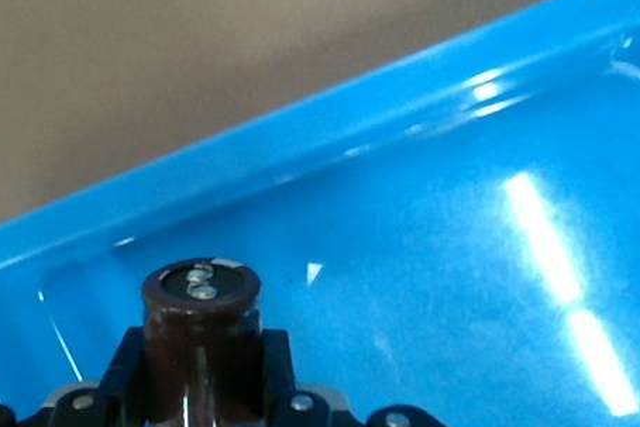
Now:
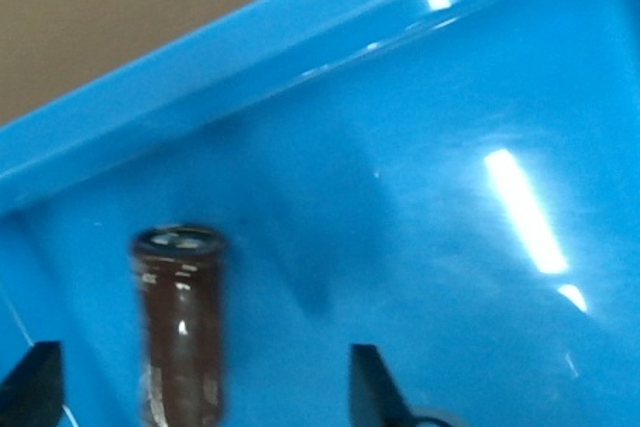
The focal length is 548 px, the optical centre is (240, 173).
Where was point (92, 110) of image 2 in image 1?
[158, 182]
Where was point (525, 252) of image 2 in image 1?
[558, 322]
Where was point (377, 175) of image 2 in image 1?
[418, 243]
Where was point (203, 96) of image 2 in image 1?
[262, 173]
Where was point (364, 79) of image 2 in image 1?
[409, 154]
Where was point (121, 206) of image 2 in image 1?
[173, 259]
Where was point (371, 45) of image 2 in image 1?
[414, 127]
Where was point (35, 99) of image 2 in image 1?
[96, 156]
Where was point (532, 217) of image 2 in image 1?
[566, 289]
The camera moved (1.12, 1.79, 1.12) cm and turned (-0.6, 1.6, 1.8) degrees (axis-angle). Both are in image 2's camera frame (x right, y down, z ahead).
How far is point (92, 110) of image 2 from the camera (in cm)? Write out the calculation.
Match in image 1: (158, 182)
Lens distortion: small
Without the rotation = (158, 182) rotated by (0.6, -1.6, -1.8) degrees = (143, 179)
Shift in y = 179 - 110 = 69 px
Pixels from centre = 179 - 173 = 6 px
Depth = (focal length * move down - pixels from centre * move ahead) / shift = (548 * 1.79 - 6 * 1.12) / 69 = (980.92 - 6.72) / 69 = 974.2 / 69 = 14.1 cm
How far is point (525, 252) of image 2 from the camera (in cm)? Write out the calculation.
Match in image 1: (558, 322)
Lens distortion: small
Without the rotation = (558, 322) rotated by (0.6, -1.6, -1.8) degrees = (541, 304)
Shift in y = 304 - 252 = 52 px
Pixels from centre = 304 - 173 = 131 px
Depth = (focal length * move down - pixels from centre * move ahead) / shift = (548 * 1.79 - 131 * 1.12) / 52 = (980.92 - 146.72) / 52 = 834.2 / 52 = 16.0 cm
